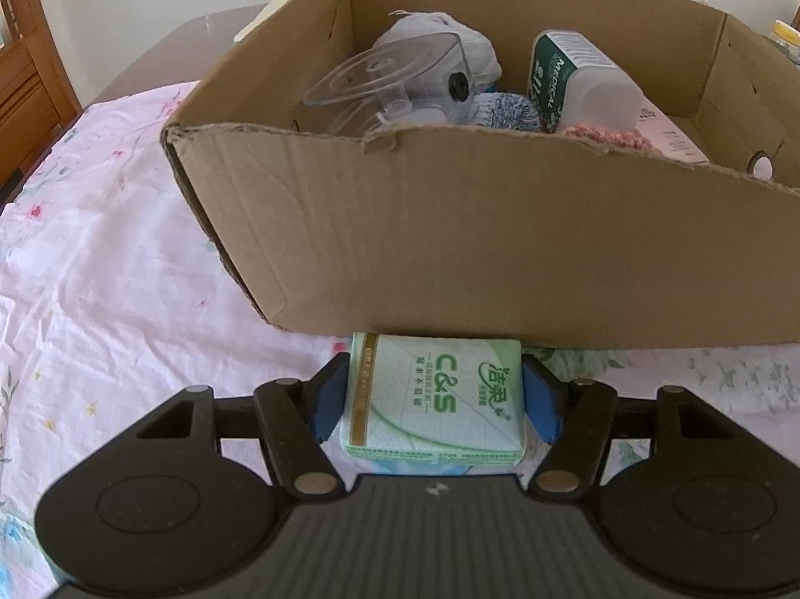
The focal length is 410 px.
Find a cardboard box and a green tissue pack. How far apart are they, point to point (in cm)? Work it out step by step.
Cardboard box: pixel (418, 231), depth: about 10.6 cm
Green tissue pack: pixel (421, 400), depth: about 13.2 cm
Gap across the image: about 5.4 cm
Depth gap = 13.2 - 10.6 = 2.6 cm
Distance = sqrt(gap across the image^2 + depth gap^2) = sqrt(5.4^2 + 2.6^2) = 6.0 cm
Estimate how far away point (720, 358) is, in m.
0.161
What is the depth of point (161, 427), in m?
0.070
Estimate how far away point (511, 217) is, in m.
0.099
